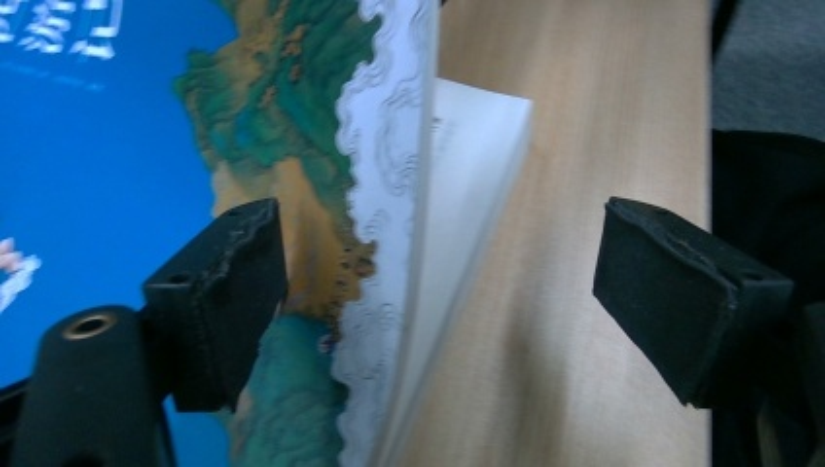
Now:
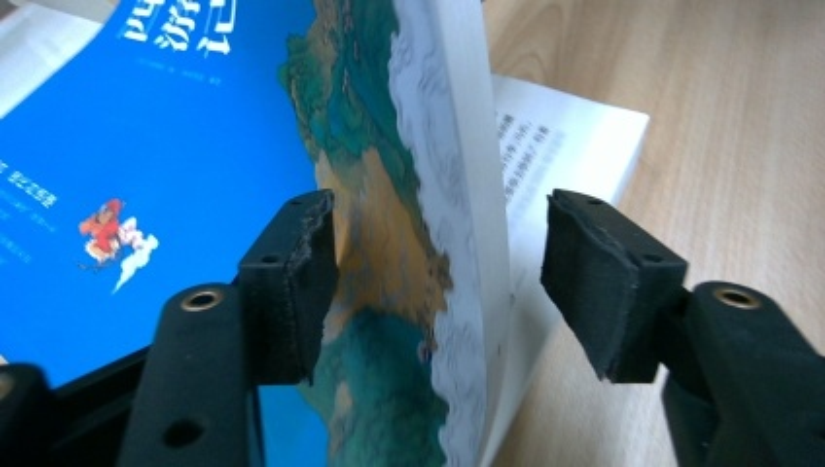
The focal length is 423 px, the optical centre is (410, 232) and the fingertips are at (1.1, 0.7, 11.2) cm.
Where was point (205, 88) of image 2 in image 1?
[82, 95]
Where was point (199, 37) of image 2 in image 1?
[73, 41]
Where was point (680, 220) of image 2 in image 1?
[568, 198]
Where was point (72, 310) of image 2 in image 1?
out of view
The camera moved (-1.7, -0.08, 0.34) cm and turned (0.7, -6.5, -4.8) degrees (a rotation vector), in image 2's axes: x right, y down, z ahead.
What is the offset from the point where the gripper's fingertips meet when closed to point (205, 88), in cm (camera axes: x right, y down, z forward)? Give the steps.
In image 1: (82, 95)
Lens distortion: small
Corrected for the turn = (82, 95) rotated by (-0.7, 6.5, 4.8) degrees = (165, 88)
Parallax in x = 165 − 205 = -40 px
Pixels from centre = 165 − 410 = -245 px
Depth = (focal length × move right − pixels from centre × move ahead) / parallax = (423 × (-1.7) − (-245) × 0.34) / (-40) = (-719.1 − (-83.3)) / (-40) = -635.8 / (-40) = 15.9 cm
Right of the camera = (x − centre x) × depth / focal length = (205 − 410) × 15.9 / 423 = -7.7 cm
Down from the camera = (y − centre y) × depth / focal length = (88 − 232) × 15.9 / 423 = -5.4 cm
From the fingertips = (right, down, depth) − fingertips = (-7.7, -5.4, 15.9) − (1.1, 0.7, 11.2) = (-8.8, -6.1, 4.7) cm
Is that point where the fingertips would close? no
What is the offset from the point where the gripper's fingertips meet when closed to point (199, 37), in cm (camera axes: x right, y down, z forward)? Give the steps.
In image 1: (73, 41)
Lens distortion: small
Corrected for the turn = (73, 41) rotated by (-0.7, 6.5, 4.8) degrees = (162, 38)
Parallax in x = 162 − 199 = -37 px
Pixels from centre = 162 − 410 = -248 px
Depth = (focal length × move right − pixels from centre × move ahead) / parallax = (423 × (-1.7) − (-248) × 0.34) / (-37) = (-719.1 − (-84.32)) / (-37) = -634.78 / (-37) = 17.2 cm
Right of the camera = (x − centre x) × depth / focal length = (199 − 410) × 17.2 / 423 = -8.6 cm
Down from the camera = (y − centre y) × depth / focal length = (37 − 232) × 17.2 / 423 = -7.9 cm
From the fingertips = (right, down, depth) − fingertips = (-8.6, -7.9, 17.2) − (1.1, 0.7, 11.2) = (-9.7, -8.6, 6.0) cm
Is that point where the fingertips would close? no
